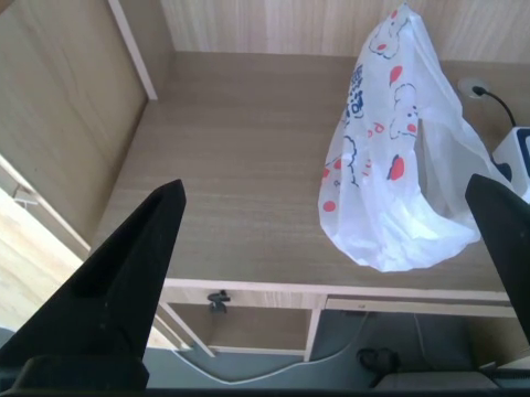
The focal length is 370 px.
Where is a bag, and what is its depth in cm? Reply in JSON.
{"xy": [406, 154], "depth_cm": 40.0}
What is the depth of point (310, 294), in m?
0.532
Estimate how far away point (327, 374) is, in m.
1.053
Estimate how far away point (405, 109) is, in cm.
42.3
